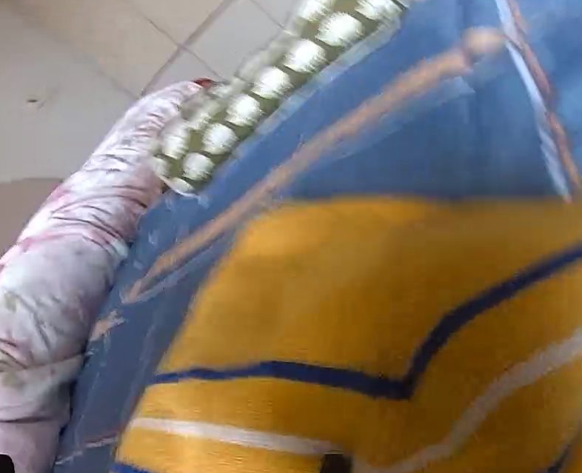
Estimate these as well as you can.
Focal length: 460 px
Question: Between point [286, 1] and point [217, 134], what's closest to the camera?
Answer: Point [217, 134].

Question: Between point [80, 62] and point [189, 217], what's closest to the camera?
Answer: Point [189, 217].

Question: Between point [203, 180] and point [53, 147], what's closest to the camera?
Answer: Point [203, 180].

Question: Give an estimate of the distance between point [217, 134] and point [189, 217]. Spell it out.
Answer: Eleven centimetres.

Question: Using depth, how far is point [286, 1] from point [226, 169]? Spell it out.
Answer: One hundred sixty-three centimetres.

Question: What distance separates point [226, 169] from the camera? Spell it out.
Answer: Fifty-eight centimetres.

